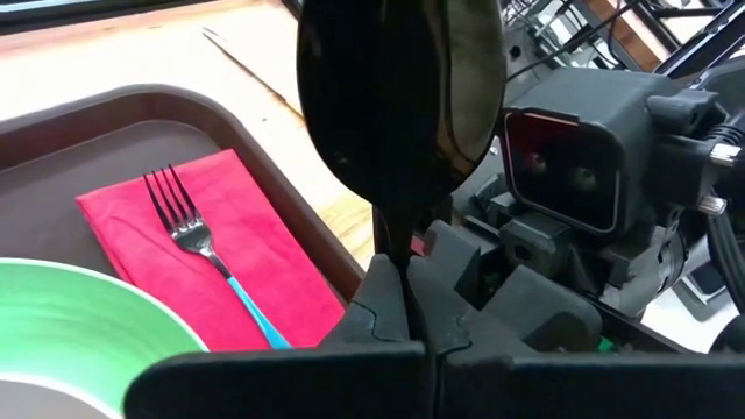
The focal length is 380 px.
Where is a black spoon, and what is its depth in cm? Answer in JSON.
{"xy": [402, 69], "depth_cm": 7.9}
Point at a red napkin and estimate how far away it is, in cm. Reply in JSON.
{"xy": [257, 248], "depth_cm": 30.2}
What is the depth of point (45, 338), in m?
0.223
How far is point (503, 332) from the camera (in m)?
0.065
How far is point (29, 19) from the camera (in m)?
0.306
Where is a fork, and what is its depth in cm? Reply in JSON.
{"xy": [187, 228], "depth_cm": 28.3}
